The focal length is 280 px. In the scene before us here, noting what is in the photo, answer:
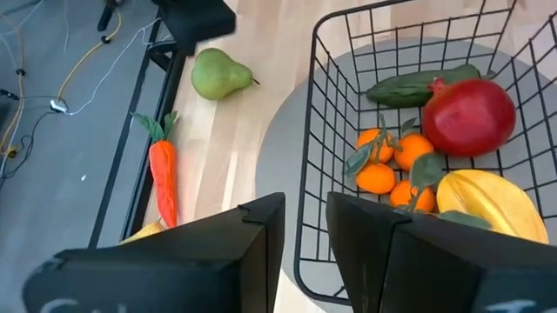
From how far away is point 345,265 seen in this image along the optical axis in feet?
0.302

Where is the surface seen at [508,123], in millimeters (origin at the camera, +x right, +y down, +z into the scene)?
(226, -36, 276)

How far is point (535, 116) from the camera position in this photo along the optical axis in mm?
314

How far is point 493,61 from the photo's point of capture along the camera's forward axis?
1.153ft

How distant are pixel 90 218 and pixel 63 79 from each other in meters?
1.856

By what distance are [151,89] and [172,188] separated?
2.183 meters

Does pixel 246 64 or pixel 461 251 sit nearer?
pixel 461 251

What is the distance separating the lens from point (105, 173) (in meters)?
2.138

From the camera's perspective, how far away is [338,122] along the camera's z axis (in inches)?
16.18

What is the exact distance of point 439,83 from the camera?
1.092ft

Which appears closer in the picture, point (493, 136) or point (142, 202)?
point (493, 136)

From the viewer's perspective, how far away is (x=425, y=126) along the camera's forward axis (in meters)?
0.321

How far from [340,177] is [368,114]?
0.103 m

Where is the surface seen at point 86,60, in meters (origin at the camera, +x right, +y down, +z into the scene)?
(-2.062, -1.055, 2.957)

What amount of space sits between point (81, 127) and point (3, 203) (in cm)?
93.1

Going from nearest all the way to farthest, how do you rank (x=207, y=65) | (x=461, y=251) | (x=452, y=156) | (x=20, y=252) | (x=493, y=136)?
1. (x=461, y=251)
2. (x=493, y=136)
3. (x=452, y=156)
4. (x=207, y=65)
5. (x=20, y=252)

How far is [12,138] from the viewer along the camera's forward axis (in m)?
2.852
